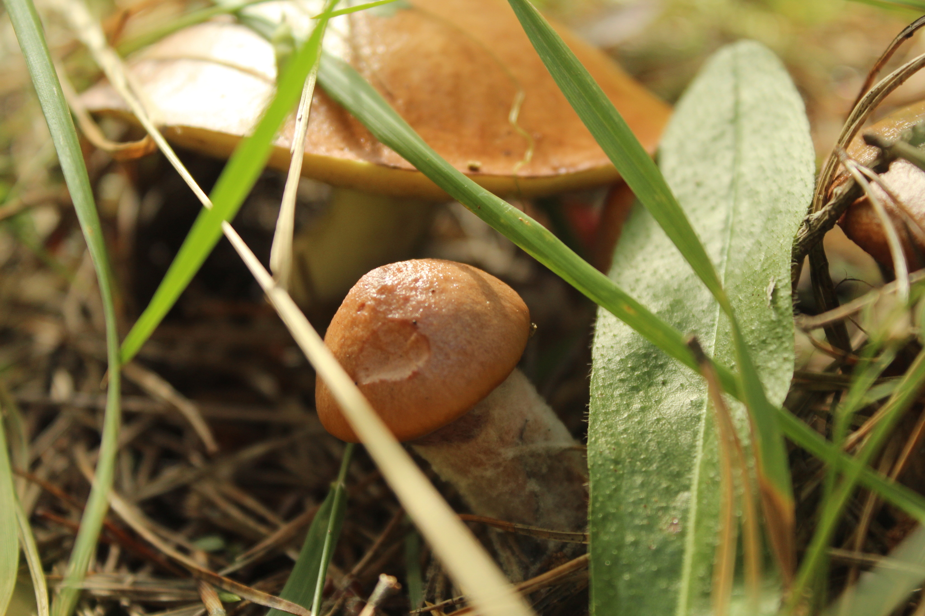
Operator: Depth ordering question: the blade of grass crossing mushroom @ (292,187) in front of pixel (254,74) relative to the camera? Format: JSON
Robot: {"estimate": true}
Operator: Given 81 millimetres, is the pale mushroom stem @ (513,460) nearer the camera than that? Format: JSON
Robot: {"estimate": false}
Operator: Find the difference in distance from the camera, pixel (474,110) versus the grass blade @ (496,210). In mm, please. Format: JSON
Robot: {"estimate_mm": 36}
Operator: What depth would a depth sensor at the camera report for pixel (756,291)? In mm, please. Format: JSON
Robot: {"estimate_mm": 118}
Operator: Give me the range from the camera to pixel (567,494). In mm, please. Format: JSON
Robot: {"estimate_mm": 129}
